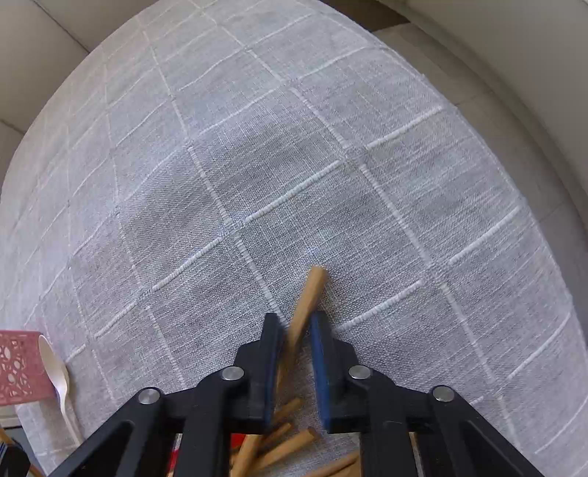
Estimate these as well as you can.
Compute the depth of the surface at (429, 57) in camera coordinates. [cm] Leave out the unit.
48

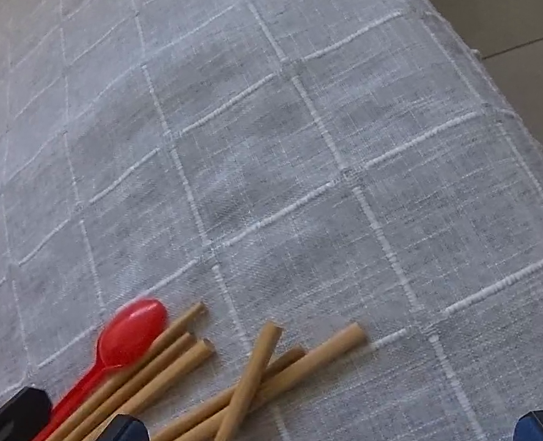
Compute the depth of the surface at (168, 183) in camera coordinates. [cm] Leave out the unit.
23

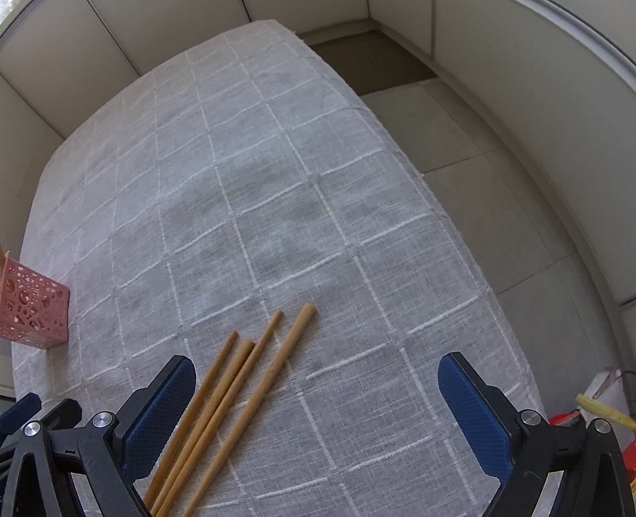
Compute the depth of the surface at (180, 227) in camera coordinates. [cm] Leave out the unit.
24

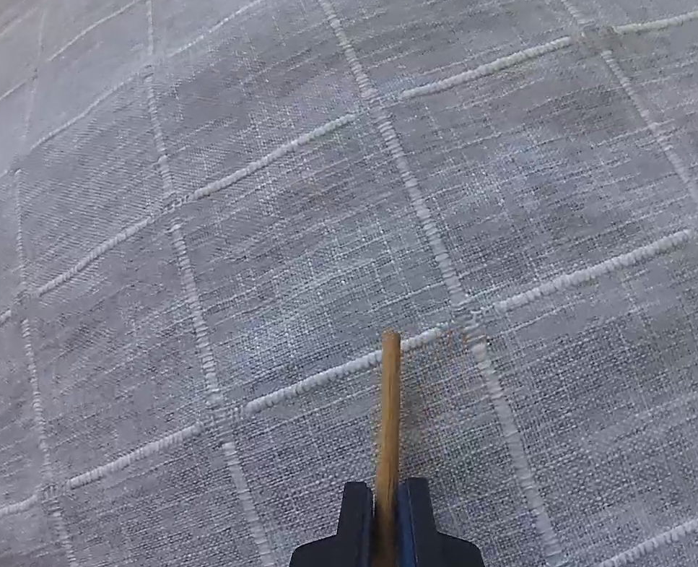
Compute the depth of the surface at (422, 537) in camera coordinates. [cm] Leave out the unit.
8

